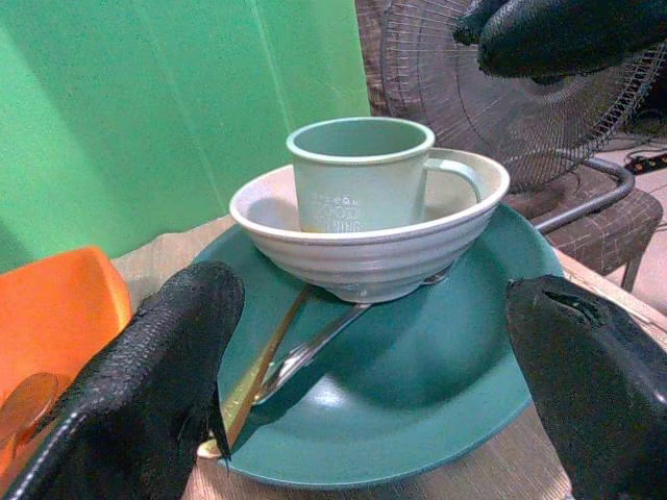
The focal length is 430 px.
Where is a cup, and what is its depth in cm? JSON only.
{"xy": [360, 167], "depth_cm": 20.8}
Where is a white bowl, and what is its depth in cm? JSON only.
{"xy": [373, 266], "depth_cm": 19.2}
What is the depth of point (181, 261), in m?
0.349
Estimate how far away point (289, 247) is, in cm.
19.4
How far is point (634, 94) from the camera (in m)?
0.627
